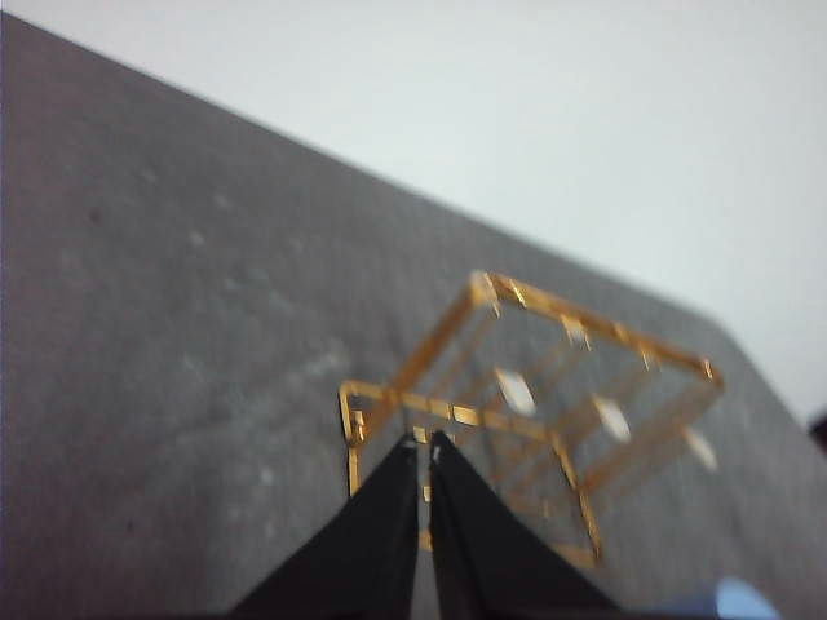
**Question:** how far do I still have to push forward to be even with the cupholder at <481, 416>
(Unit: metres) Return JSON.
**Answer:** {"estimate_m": 0.37}

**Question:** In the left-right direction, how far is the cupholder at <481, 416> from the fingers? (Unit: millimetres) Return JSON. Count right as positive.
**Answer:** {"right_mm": 53}

